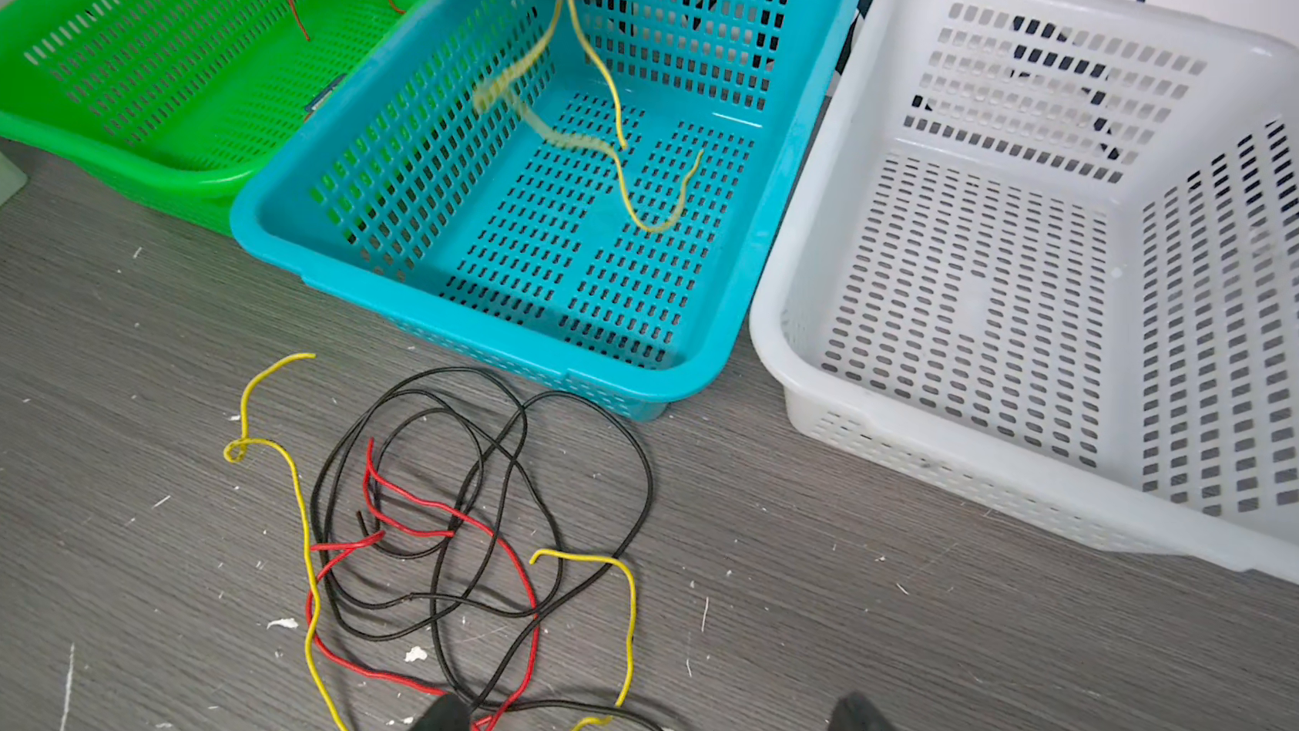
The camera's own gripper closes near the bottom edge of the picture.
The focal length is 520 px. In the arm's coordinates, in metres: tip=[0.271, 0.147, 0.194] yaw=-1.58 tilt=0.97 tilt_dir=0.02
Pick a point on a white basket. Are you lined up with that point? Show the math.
White basket: at (1069, 306)
Going straight down, the gripper lands at: (676, 727)
Offset right in the picture ≈ 0.270 m
Offset up in the picture ≈ 0.236 m
Picture right, in the arm's axes = (cos(yaw), sin(yaw)) = (cos(-1.58), sin(-1.58)) = (-0.009, -1.000)
Picture up, in the arm's axes = (-sin(yaw), cos(yaw)) = (1.000, -0.009)
Move = offset right × picture right + offset up × picture up = 0.270 × (-0.009, -1.000) + 0.236 × (1.000, -0.009) = (0.234, -0.272) m
Target = tip + move = (0.271, 0.147) + (0.234, -0.272) = (0.505, -0.125) m
Distance to move = √(0.234² + (-0.272)²) = 0.359 m
Lined up (within 0.02 m)? 0.359 ≥ 0.02, so no
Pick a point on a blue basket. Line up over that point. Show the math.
Blue basket: at (468, 229)
Going straight down, the gripper lands at: (676, 727)
Offset right in the picture ≈ -0.151 m
Offset up in the picture ≈ 0.300 m
Picture right, in the arm's axes = (cos(yaw), sin(yaw)) = (cos(-1.58), sin(-1.58)) = (-0.009, -1.000)
Picture up, in the arm's axes = (-sin(yaw), cos(yaw)) = (1.000, -0.009)
Move = offset right × picture right + offset up × picture up = -0.151 × (-0.009, -1.000) + 0.300 × (1.000, -0.009) = (0.301, 0.148) m
Target = tip + move = (0.271, 0.147) + (0.301, 0.148) = (0.572, 0.295) m
Distance to move = √(0.301² + 0.148²) = 0.335 m
Lined up to begin with (within 0.02 m)? 0.335 ≥ 0.02, so no
